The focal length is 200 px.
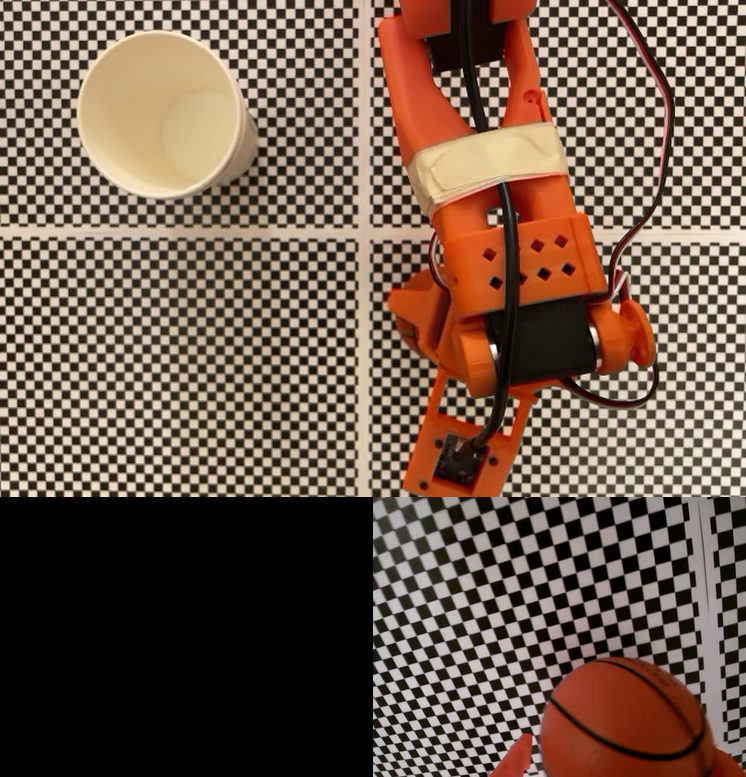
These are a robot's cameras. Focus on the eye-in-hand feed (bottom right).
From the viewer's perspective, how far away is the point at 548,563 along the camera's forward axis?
95 millimetres

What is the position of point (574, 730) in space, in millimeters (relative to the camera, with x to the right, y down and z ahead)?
(5, 29, 65)

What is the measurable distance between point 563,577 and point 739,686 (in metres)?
0.110

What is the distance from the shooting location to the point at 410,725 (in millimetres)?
130

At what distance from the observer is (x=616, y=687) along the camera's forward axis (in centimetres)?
6.7

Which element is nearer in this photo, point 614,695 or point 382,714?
point 614,695

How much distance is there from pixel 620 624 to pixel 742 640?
0.061 m

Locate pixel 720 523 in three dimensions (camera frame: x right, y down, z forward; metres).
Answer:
(0.069, -0.050, 0.085)

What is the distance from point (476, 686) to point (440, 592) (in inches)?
2.14

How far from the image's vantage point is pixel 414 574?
0.100 m

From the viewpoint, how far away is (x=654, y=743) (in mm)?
57

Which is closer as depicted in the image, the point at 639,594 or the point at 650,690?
the point at 650,690

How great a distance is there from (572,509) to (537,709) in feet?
0.342

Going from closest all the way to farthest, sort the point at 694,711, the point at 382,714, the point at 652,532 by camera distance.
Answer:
the point at 694,711, the point at 652,532, the point at 382,714

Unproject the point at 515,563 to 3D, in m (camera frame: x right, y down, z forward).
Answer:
(-0.020, -0.036, 0.096)

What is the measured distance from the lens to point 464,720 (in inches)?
4.94

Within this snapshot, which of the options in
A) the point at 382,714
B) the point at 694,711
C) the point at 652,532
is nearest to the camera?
the point at 694,711

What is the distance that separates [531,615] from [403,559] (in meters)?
0.068

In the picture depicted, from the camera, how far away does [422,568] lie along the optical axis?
0.323 ft

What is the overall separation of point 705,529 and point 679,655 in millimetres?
58

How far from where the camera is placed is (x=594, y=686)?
71 millimetres

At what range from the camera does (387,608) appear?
10.6 cm
